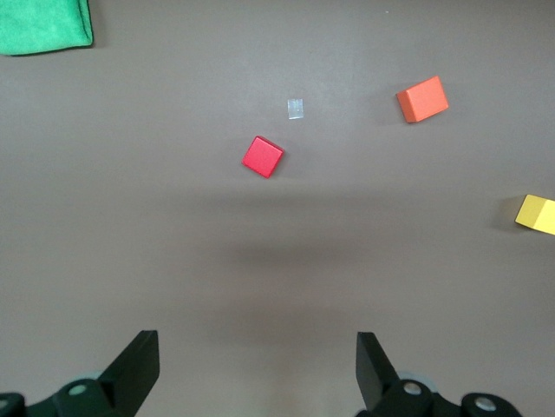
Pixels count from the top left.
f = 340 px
Input: If you ran np.fliplr on the photo, which side would the yellow cube at (536, 215) appear on, left or right?
Output: Left
Input: Right or left: which direction should I push the yellow cube at (536, 215) to widen its gap from the photo's centre line?
Output: Right
